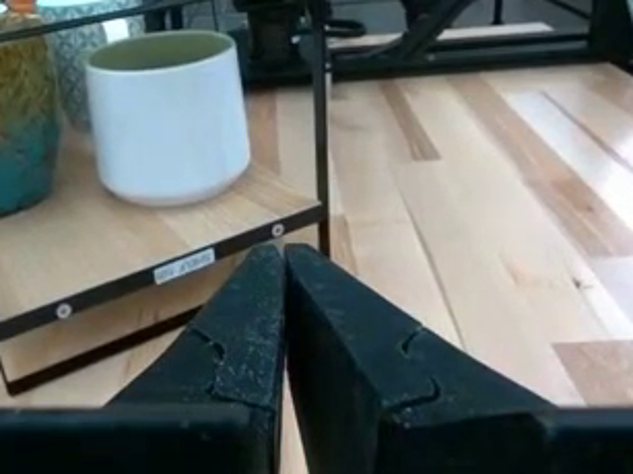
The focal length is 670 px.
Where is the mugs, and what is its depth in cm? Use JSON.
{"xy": [168, 114], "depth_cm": 38.9}
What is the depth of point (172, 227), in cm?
39.4
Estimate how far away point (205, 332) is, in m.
0.07
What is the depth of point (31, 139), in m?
0.41
